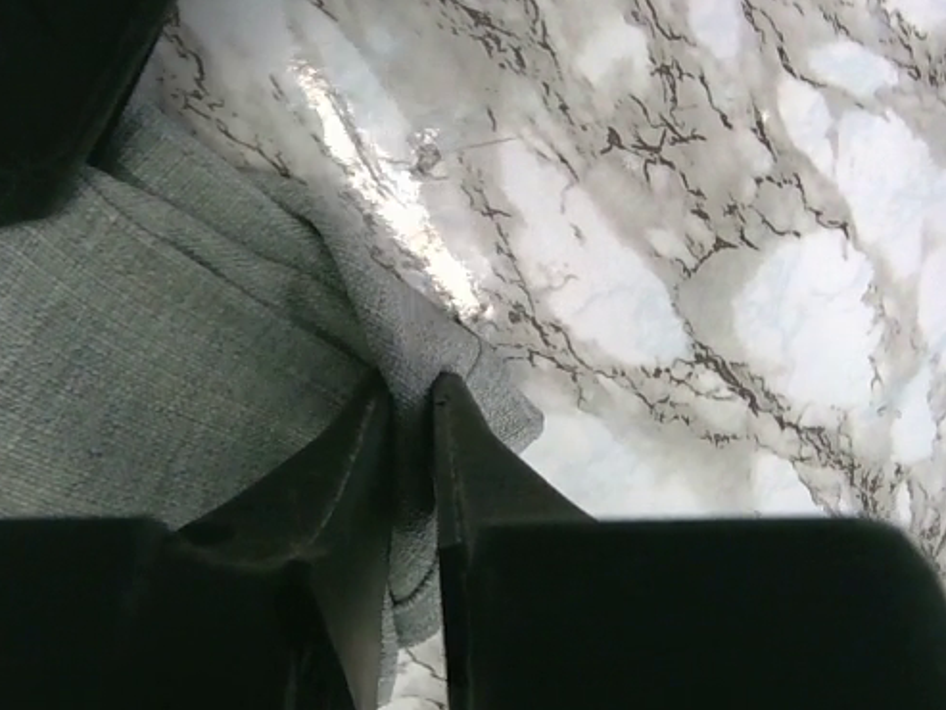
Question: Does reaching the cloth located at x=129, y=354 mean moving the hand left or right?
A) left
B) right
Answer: A)

